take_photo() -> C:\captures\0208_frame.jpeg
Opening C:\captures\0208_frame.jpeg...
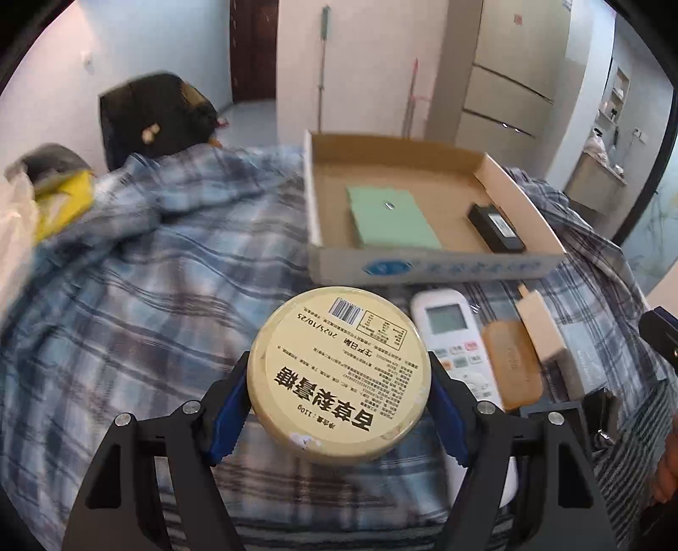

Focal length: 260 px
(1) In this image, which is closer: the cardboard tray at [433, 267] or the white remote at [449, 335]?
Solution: white remote
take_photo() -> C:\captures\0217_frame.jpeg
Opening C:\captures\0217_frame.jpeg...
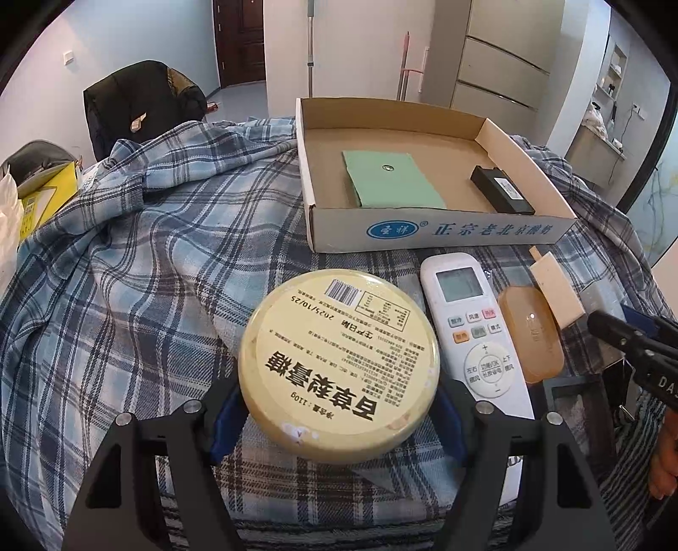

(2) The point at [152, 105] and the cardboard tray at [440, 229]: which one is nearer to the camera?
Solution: cardboard tray at [440, 229]
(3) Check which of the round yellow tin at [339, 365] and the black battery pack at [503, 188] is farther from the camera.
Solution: black battery pack
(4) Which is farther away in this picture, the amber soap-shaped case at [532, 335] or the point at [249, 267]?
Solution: point at [249, 267]
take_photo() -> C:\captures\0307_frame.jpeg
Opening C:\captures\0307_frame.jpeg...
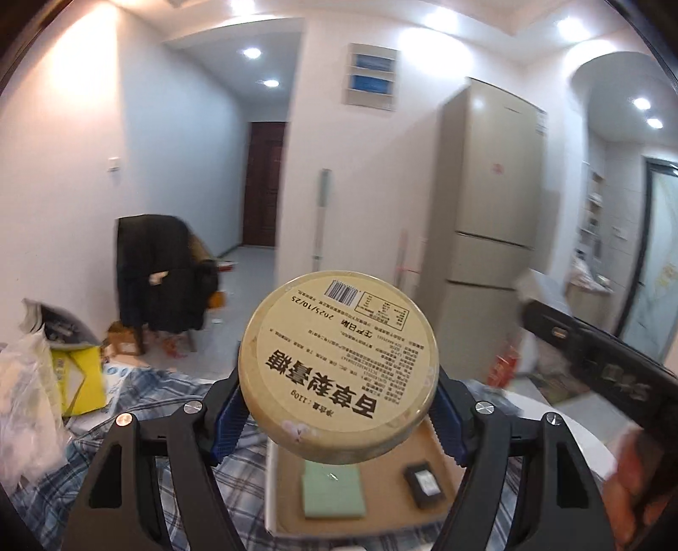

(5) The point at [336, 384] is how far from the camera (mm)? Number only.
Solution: 73
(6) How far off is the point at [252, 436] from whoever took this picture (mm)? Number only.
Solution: 308
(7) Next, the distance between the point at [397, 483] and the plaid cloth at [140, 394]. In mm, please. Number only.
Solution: 399
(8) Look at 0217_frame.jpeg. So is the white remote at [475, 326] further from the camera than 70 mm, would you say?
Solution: yes
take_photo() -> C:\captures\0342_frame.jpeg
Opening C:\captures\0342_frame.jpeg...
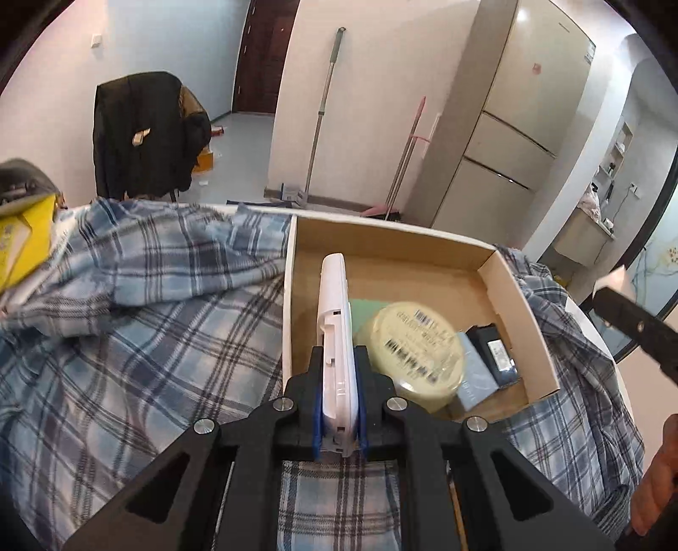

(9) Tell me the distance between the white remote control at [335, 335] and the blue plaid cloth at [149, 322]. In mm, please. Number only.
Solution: 163
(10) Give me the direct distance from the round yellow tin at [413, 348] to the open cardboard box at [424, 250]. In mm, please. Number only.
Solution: 155
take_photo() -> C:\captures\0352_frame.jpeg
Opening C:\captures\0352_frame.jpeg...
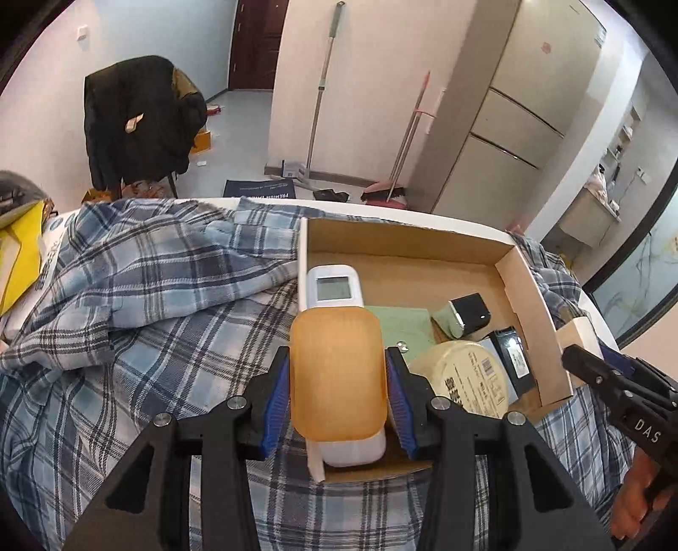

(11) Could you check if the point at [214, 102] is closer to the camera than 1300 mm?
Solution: no
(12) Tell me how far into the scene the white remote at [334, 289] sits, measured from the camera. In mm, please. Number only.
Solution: 192
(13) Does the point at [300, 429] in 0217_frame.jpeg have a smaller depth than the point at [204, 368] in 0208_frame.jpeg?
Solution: yes
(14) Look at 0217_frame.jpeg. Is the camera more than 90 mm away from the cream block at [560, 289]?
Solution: yes
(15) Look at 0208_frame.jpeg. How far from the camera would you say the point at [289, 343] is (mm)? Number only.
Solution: 89
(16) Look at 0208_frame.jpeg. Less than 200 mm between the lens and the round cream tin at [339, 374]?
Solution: yes
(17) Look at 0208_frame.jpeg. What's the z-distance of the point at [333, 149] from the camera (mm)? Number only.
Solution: 266
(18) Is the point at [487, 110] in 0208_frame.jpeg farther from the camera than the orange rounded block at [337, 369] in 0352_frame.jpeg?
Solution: yes
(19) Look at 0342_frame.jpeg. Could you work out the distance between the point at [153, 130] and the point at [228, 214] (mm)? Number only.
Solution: 1086
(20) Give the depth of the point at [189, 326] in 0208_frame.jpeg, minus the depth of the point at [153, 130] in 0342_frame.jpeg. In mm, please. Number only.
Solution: -642
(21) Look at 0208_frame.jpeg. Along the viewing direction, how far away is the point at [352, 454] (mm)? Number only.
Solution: 69
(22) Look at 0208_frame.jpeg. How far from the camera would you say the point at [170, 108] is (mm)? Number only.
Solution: 829
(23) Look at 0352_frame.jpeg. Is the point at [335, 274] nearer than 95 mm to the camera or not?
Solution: no
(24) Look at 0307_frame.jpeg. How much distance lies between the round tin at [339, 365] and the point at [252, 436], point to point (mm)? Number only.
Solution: 320
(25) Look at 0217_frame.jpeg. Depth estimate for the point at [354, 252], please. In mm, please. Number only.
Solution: 162
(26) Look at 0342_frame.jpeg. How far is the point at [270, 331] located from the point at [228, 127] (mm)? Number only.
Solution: 3438
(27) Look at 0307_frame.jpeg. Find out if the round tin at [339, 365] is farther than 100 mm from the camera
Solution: no
